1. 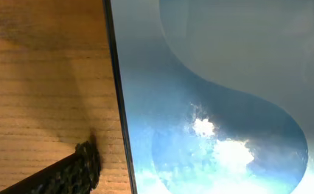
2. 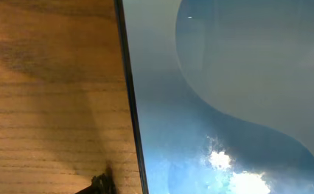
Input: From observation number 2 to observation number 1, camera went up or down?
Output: down
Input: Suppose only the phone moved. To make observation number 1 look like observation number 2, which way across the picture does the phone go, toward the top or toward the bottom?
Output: toward the bottom
